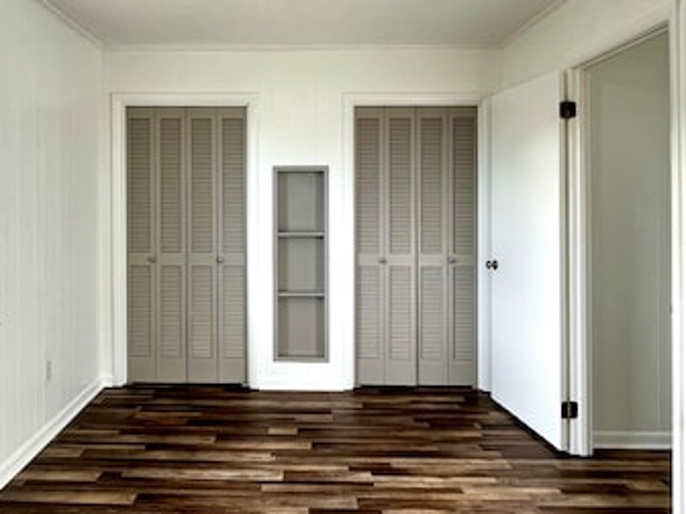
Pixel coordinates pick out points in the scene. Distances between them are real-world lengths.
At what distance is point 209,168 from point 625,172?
2673 millimetres

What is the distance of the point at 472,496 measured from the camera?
293 cm

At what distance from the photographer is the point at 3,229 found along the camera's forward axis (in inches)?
106

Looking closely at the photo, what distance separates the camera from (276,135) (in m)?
4.17

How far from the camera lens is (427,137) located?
431cm

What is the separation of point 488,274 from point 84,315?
2.78 m

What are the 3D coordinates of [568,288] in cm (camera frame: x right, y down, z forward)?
(118, 15, 331)

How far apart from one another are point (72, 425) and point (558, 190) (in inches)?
123

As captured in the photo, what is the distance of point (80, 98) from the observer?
144 inches

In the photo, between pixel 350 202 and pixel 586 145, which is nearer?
pixel 586 145

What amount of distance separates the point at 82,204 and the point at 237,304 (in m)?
1.31

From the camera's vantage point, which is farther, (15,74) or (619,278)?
(619,278)

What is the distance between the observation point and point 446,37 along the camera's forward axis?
13.0ft

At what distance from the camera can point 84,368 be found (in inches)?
154

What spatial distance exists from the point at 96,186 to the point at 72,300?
881 millimetres

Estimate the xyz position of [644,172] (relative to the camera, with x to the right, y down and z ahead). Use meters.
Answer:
(1.65, -0.49, 3.41)

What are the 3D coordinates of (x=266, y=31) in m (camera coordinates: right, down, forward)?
(-0.51, -1.48, 3.70)

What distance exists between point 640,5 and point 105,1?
8.62 ft

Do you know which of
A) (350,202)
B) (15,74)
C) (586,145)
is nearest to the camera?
(15,74)

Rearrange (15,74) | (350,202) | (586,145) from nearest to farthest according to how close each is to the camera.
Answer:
1. (15,74)
2. (586,145)
3. (350,202)

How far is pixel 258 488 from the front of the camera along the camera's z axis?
2914 mm

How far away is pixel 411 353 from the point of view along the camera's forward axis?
4464mm

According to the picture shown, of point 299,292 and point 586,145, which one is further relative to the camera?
point 299,292
